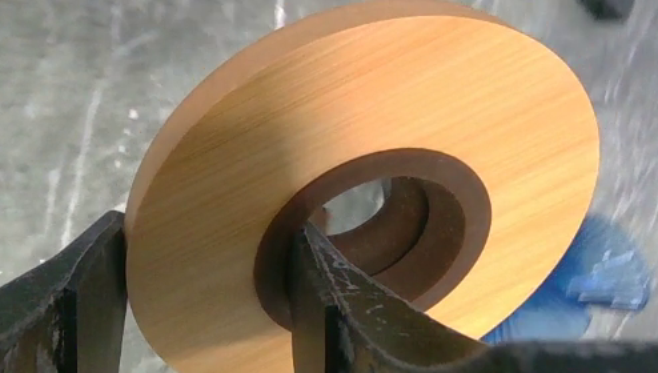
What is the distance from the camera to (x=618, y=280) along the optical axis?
57.1 centimetres

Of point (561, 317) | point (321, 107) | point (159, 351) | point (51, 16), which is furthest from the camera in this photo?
point (561, 317)

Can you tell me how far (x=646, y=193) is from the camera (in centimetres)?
72.4

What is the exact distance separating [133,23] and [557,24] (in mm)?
404

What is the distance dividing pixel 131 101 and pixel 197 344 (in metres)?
0.207

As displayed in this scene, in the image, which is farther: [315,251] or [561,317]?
[561,317]

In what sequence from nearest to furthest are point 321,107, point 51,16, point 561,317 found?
point 321,107 < point 51,16 < point 561,317

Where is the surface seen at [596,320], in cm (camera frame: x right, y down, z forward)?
(29.5, 14.9, 70.8)

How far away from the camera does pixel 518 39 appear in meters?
0.122

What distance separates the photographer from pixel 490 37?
0.390 feet

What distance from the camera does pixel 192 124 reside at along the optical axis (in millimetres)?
108

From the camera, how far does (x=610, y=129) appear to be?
647mm

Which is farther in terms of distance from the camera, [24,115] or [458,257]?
[24,115]

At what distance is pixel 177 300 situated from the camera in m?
0.132

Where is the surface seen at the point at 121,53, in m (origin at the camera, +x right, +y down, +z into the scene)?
(-0.115, -0.074, 0.304)

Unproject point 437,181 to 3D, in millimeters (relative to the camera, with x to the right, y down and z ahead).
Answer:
(24, -1, 137)

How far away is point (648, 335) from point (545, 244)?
0.744m

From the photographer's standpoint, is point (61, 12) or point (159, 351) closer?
point (159, 351)

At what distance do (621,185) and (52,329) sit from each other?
0.701 m

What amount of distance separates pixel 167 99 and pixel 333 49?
0.785 ft

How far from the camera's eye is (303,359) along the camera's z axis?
0.118 m

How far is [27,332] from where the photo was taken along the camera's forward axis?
69mm

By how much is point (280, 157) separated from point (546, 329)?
0.483 meters
